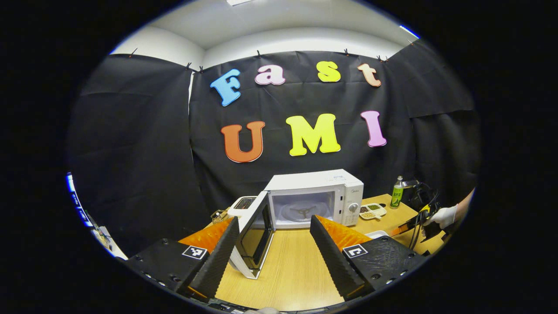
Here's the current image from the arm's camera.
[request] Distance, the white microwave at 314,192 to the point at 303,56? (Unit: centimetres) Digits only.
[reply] 116.8
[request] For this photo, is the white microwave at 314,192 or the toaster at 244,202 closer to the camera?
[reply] white microwave
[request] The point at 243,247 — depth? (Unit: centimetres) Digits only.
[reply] 26.7
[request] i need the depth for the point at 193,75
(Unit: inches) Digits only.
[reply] 35.3
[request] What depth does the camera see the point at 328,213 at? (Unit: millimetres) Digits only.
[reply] 593
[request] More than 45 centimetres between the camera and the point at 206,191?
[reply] Yes.
